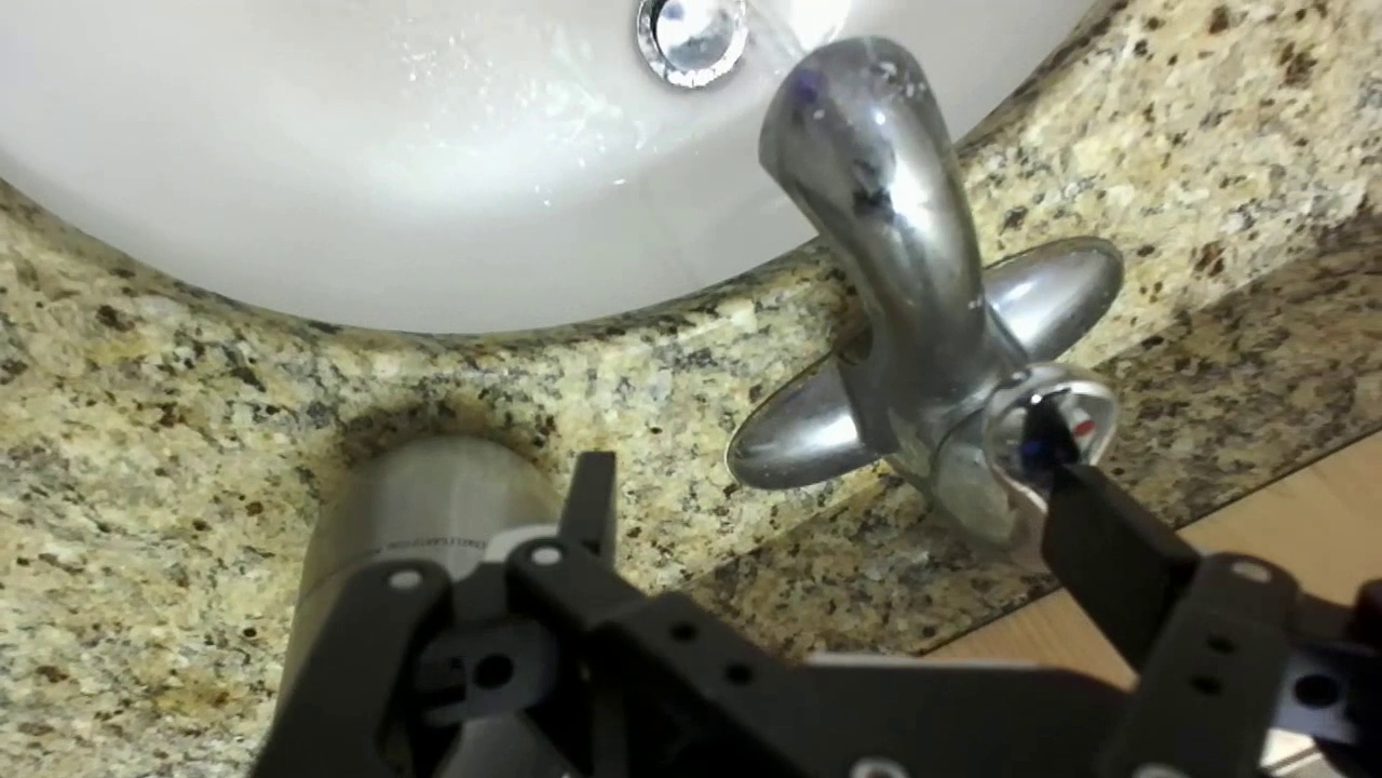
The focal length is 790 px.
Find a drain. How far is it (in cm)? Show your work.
Pixel: (692, 34)
Opposite edges: (637, 44), (746, 44)
Apparent size = 746 - 637 = 109 px
True size ≈ 3.3 cm
Depth = focal length · true size / apparent size = 790 · 3.3 / 109 = 23.9 cm
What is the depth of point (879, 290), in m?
0.20
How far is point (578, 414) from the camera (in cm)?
28.4
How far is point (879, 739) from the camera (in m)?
0.07
